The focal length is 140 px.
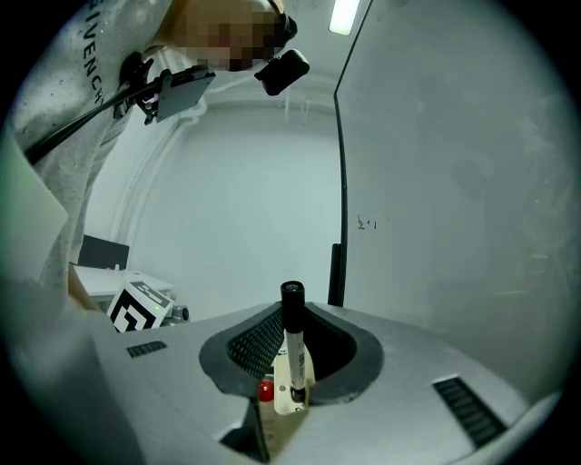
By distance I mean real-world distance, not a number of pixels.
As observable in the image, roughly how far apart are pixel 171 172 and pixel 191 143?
568mm

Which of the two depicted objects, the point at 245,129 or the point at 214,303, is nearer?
the point at 214,303

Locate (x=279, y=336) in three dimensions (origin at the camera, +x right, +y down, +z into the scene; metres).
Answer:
(-0.010, 0.082, 0.092)

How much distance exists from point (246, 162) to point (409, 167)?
6.084ft

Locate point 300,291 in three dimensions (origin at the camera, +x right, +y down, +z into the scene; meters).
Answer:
(0.006, 0.045, 0.097)

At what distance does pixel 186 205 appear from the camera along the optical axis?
1437 millimetres

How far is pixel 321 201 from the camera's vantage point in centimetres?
156.0

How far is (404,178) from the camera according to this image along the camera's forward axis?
0.127m

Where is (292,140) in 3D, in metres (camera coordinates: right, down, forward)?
(0.010, -1.303, 1.745)

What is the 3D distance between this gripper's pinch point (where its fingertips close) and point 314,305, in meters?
0.026

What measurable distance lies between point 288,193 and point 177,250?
1464 mm

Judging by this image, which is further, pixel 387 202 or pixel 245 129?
pixel 245 129

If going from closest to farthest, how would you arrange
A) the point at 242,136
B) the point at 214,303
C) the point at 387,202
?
the point at 387,202 → the point at 214,303 → the point at 242,136

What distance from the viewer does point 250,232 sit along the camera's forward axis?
142.8 cm

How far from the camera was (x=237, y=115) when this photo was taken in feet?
5.938

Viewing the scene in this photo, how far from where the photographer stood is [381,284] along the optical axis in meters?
0.142

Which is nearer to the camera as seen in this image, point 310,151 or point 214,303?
point 214,303

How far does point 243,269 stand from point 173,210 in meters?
1.197

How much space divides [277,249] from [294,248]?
0.591 feet

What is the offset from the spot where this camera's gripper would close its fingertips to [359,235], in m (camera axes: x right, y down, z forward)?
(0.114, -0.047, 0.100)

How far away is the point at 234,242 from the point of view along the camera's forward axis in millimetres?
1395

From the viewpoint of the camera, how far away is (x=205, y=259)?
4.378ft

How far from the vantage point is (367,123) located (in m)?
0.199

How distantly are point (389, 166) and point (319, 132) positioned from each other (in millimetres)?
2231

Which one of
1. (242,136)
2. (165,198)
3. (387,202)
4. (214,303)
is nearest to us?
(387,202)

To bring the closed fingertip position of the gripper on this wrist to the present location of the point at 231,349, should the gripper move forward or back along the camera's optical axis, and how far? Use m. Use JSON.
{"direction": "back", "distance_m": 0.058}

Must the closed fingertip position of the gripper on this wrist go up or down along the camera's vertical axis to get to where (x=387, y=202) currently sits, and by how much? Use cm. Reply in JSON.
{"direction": "up", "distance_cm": 9.0}
